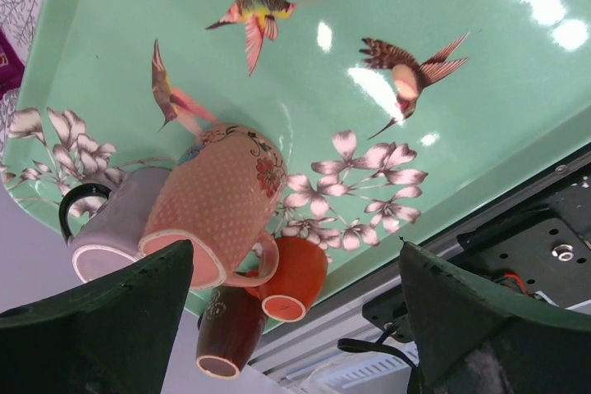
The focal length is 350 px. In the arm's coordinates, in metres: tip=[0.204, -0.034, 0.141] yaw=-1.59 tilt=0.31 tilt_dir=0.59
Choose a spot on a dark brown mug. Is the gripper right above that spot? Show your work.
Dark brown mug: at (232, 318)
Going straight down, the gripper lands at: (328, 125)
Error right in the image ≈ -0.076 m
Error up in the image ≈ -0.181 m
Image right, in the arm's axes = (cos(yaw), sin(yaw)) = (cos(-1.59), sin(-1.59)) = (-0.019, -1.000)
Image up, in the arm's axes = (-sin(yaw), cos(yaw)) = (1.000, -0.019)
Move = error right × image right + error up × image up = -0.076 × (-0.019, -1.000) + (-0.181) × (1.000, -0.019) = (-0.180, 0.079) m
Target = tip + move = (0.204, -0.034) + (-0.180, 0.079) = (0.024, 0.045) m
Distance to move = √((-0.180)² + 0.079²) = 0.197 m
Lined up (within 0.02 m)? 0.197 ≥ 0.02, so no
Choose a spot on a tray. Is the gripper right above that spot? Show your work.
Tray: at (537, 59)
Going straight down, the gripper lands at: (328, 125)
Error right in the image ≈ 0.120 m
Error up in the image ≈ 0.051 m
Image right, in the arm's axes = (cos(yaw), sin(yaw)) = (cos(-1.59), sin(-1.59)) = (-0.019, -1.000)
Image up, in the arm's axes = (-sin(yaw), cos(yaw)) = (1.000, -0.019)
Move = error right × image right + error up × image up = 0.120 × (-0.019, -1.000) + 0.051 × (1.000, -0.019) = (0.049, -0.121) m
Target = tip + move = (0.204, -0.034) + (0.049, -0.121) = (0.253, -0.155) m
Distance to move = √(0.049² + (-0.121)²) = 0.131 m
Lined up (within 0.02 m)? 0.131 ≥ 0.02, so no
